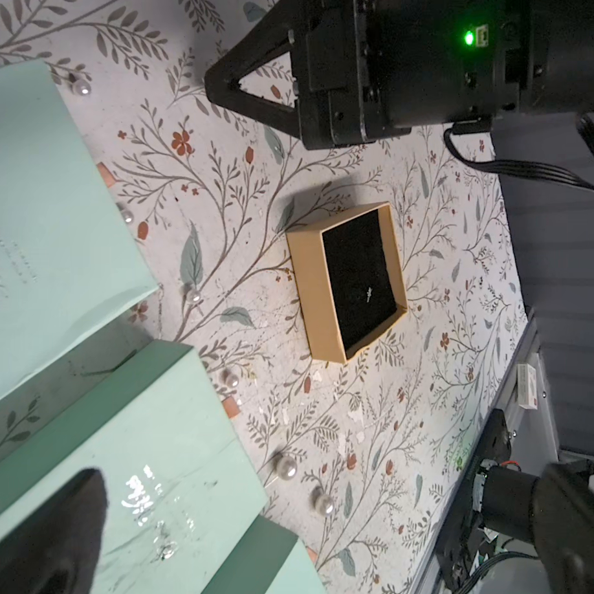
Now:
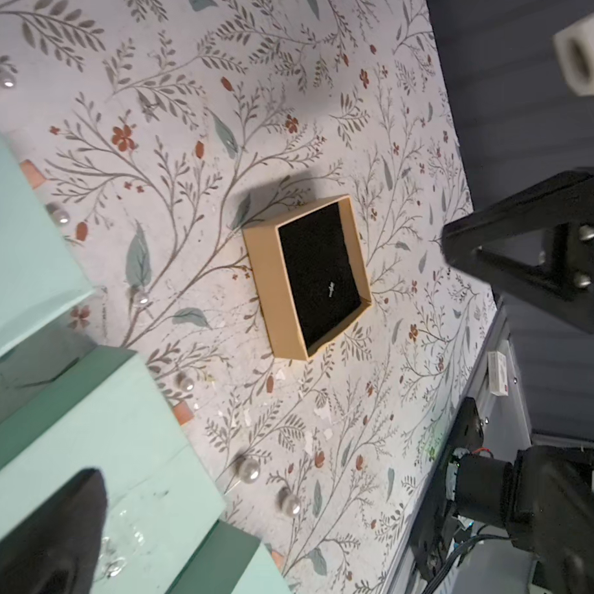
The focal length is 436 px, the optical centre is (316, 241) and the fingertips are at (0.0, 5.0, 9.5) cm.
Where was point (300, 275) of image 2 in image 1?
[341, 280]
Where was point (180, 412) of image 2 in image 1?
[228, 406]
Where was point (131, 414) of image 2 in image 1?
[186, 405]
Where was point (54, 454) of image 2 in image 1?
[117, 439]
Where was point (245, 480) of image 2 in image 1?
[282, 477]
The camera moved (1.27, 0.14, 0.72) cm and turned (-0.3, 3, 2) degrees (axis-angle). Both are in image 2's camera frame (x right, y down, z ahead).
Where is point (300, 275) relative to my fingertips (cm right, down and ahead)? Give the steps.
Match in image 1: (341, 280)
Lens distortion: small
Corrected for the turn = (341, 280) rotated by (0.3, -3, -2) degrees = (319, 277)
Shift in x = 319 - 300 = 19 px
Pixels from centre = 319 - 316 = 3 px
Depth = (focal length · move right - pixels from centre · move ahead) / shift = (436 · 1.27 - 3 · 0.72) / 19 = (553.72 - 2.16) / 19 = 551.56 / 19 = 29.0 cm
Right of the camera ≈ -1.1 cm
Down from the camera ≈ 2.1 cm
From the fingertips = (right, down, depth) - fingertips = (-1.1, 2.1, 29.0) - (0.0, 5.0, 9.5) = (-1.1, -2.9, 19.5) cm
Between the fingers? no
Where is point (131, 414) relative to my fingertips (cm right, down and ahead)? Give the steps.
Match in image 1: (186, 405)
Lens distortion: small
Corrected for the turn = (186, 405) rotated by (0.3, -3, -2) degrees = (167, 410)
Shift in x = 167 - 131 = 36 px
Pixels from centre = 167 - 316 = -149 px
Depth = (focal length · move right - pixels from centre · move ahead) / shift = (436 · 1.27 - (-149) · 0.72) / 36 = (553.72 - (-107.28)) / 36 = 661 / 36 = 18.4 cm
Right of the camera ≈ -7.9 cm
Down from the camera ≈ 6.8 cm
From the fingertips = (right, down, depth) - fingertips = (-7.9, 6.8, 18.4) - (0.0, 5.0, 9.5) = (-7.9, 1.8, 8.9) cm
Between the fingers? no
